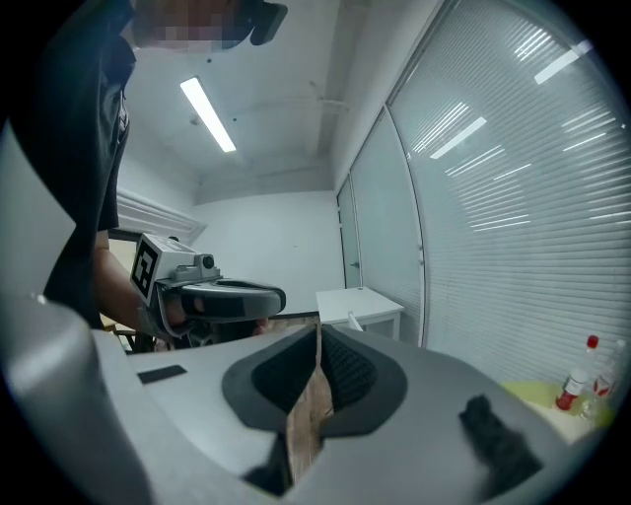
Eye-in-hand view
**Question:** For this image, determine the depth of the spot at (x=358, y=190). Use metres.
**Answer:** 1.9 m

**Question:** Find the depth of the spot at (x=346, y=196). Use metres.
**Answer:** 2.4 m

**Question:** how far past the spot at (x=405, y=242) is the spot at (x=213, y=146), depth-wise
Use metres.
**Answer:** 1.2 m

